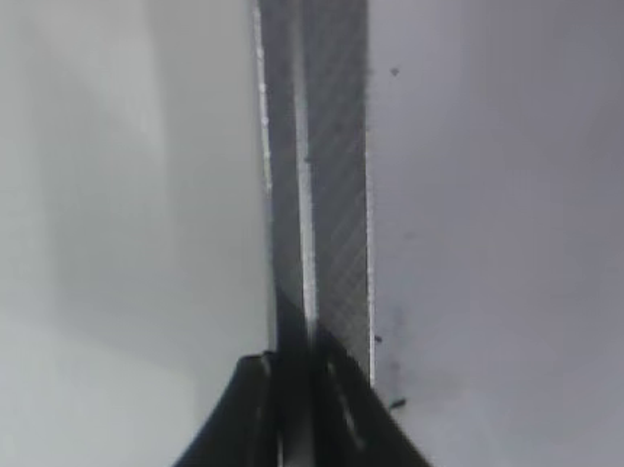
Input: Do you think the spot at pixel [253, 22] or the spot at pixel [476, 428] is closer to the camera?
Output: spot at pixel [253, 22]
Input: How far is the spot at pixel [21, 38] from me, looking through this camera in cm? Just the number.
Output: 11.1
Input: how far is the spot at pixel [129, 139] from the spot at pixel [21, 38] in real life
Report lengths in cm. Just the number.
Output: 2.3
